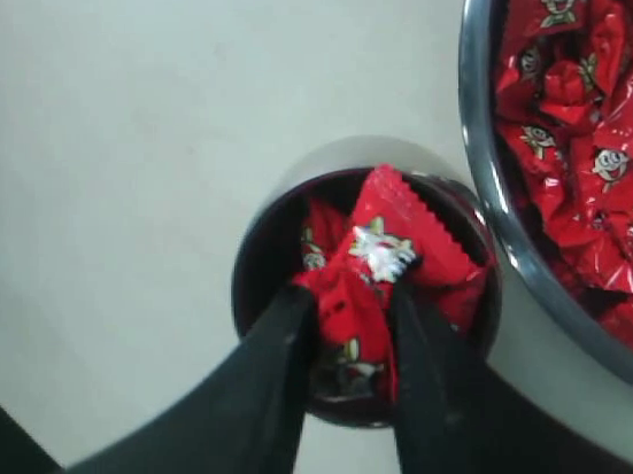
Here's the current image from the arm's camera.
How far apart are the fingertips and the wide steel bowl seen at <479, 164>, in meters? roughly 0.076 meters
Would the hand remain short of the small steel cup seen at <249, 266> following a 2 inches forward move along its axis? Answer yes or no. no
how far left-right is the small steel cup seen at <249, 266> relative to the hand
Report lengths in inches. left 1.0 inches
